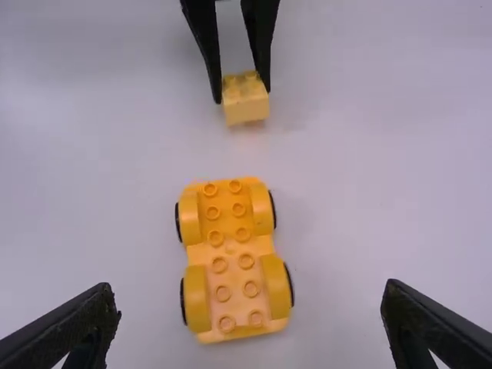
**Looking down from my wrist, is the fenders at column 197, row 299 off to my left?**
yes

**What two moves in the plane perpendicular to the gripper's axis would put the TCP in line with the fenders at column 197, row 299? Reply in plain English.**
The alignment correction needed for the fenders at column 197, row 299 in the tool frame is 26 mm to the left and 43 mm down.

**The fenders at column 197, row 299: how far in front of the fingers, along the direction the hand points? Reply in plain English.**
Only counting the approach direction, the fenders at column 197, row 299 is forward of the fingertip plane by 40 mm.

